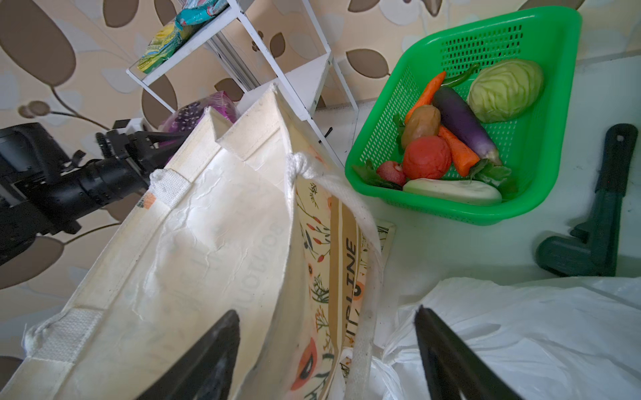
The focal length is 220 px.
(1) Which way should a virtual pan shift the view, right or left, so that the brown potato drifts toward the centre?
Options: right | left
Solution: right
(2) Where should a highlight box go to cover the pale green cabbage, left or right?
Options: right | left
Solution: right
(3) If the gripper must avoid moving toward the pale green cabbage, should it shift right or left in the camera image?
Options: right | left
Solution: left
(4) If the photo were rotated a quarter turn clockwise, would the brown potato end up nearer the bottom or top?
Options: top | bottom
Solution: bottom
